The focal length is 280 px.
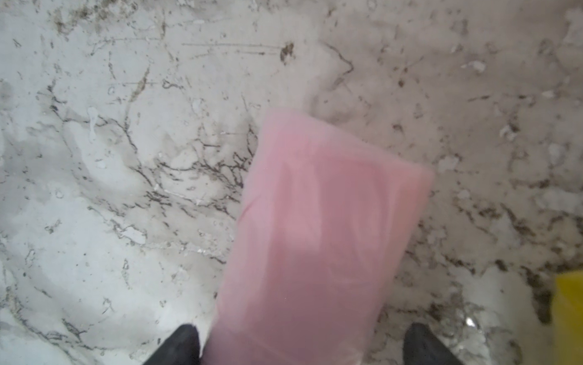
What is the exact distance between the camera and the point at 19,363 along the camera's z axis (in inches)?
6.56

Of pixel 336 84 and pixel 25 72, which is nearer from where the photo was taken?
pixel 336 84

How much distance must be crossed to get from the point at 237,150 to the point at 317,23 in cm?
5.8

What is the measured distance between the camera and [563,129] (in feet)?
0.298

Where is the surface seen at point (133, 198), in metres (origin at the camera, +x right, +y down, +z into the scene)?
(-0.077, 0.007, 0.138)

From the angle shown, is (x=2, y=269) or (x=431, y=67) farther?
(x=2, y=269)

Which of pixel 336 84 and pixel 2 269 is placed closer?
pixel 336 84

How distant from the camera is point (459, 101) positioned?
9.8 centimetres

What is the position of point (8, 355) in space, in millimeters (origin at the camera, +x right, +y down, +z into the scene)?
(-169, 96, 169)

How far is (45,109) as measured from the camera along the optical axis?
15.0 centimetres

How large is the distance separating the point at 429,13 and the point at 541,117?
50mm

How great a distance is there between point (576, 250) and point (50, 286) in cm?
23.9

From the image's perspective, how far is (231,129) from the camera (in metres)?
0.122

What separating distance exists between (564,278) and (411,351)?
0.183ft

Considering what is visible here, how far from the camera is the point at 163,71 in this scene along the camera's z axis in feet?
0.424

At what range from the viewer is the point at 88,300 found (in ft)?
0.491

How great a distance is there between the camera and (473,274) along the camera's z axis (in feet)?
0.328

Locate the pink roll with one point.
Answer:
(315, 259)
